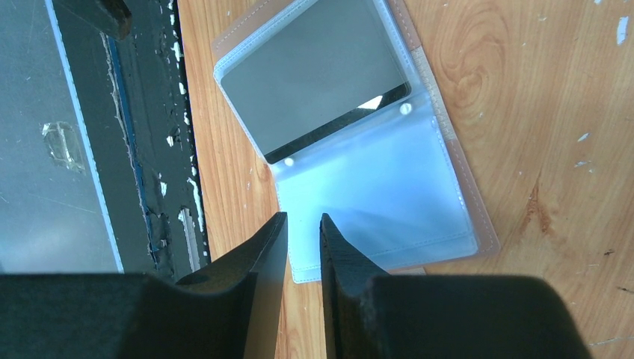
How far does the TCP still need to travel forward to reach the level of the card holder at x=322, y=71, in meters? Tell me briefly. Estimated 0.052 m.
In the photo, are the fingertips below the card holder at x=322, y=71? Yes.
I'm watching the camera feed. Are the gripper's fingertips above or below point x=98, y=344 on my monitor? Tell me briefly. The gripper's fingertips appear above point x=98, y=344 in the photo.
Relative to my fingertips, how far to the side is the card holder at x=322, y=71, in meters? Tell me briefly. Close to 0.010 m right.
